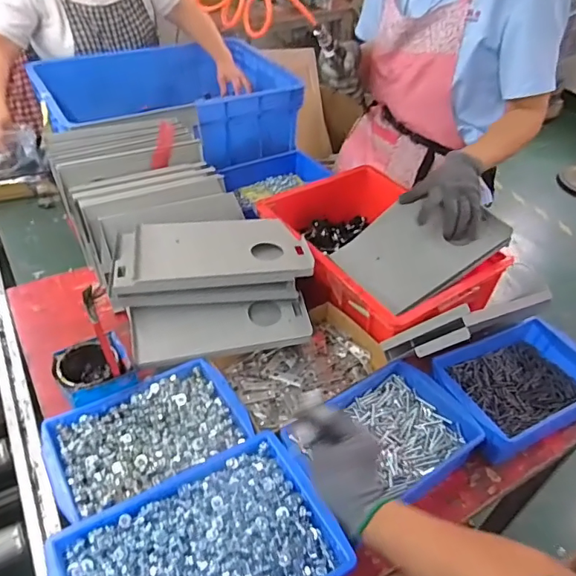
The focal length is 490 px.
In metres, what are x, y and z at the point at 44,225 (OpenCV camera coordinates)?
(-0.552, -0.139, 1.144)

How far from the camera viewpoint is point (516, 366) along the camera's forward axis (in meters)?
0.831

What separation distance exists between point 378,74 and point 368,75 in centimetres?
4.7

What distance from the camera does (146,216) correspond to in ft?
2.995

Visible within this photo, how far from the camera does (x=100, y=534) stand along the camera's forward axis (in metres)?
0.554

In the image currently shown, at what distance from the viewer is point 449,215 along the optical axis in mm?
861

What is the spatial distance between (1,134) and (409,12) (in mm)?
911

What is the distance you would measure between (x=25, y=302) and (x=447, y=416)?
79.3 centimetres

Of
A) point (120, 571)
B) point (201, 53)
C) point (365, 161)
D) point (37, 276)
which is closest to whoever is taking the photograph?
point (120, 571)

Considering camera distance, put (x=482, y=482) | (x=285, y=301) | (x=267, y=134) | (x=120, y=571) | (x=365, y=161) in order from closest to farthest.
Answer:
(x=120, y=571)
(x=482, y=482)
(x=285, y=301)
(x=365, y=161)
(x=267, y=134)

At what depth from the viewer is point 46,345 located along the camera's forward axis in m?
0.859

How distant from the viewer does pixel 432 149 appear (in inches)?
42.38

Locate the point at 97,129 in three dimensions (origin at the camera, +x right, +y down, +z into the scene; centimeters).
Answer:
(-37.8, -31.2, 101.5)

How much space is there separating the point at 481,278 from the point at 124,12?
1194 mm

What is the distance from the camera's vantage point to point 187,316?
808mm

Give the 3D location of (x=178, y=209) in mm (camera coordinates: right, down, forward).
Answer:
(-205, -145, 936)

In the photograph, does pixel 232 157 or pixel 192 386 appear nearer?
pixel 192 386

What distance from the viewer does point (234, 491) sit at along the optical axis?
59.2 centimetres

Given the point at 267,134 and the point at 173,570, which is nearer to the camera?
the point at 173,570

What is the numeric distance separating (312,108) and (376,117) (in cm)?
91.1

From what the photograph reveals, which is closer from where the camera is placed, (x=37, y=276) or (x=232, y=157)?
(x=37, y=276)

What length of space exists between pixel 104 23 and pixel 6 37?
0.247m

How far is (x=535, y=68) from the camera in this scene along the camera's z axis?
35.71 inches
